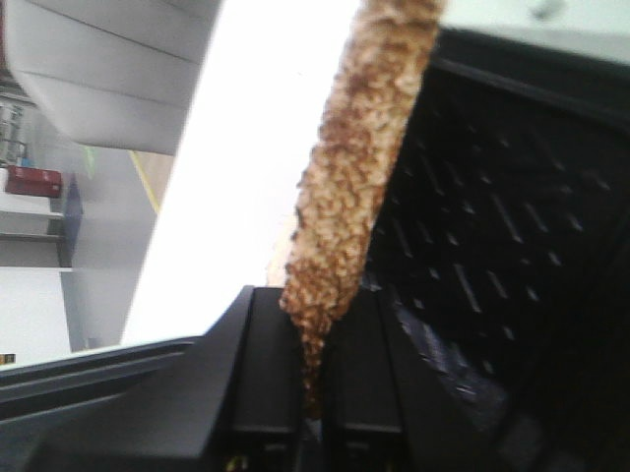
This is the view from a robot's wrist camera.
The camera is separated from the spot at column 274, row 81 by 15.1in.
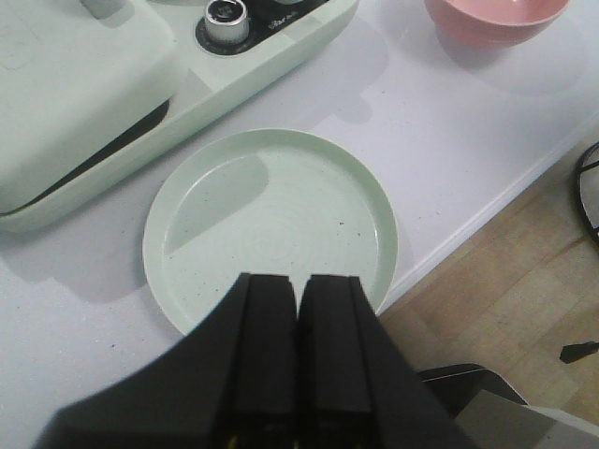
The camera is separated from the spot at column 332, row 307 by 3.9in.
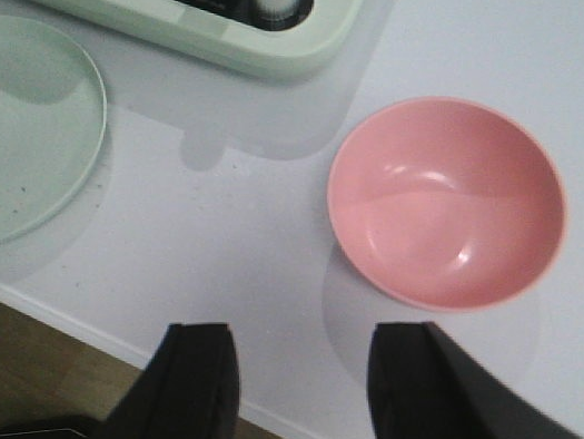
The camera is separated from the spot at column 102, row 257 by 13.9in.
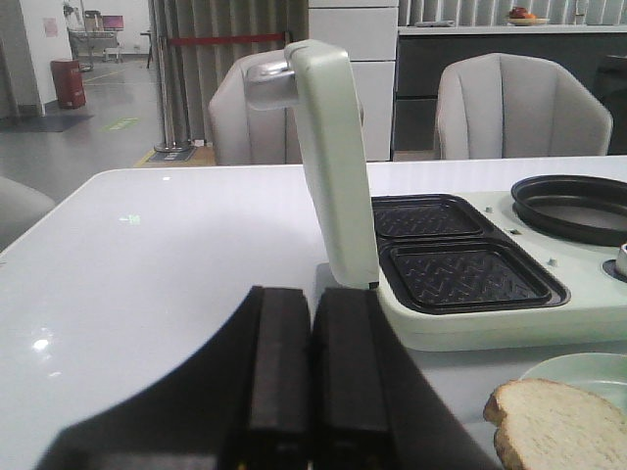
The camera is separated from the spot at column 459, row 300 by 15.0in.
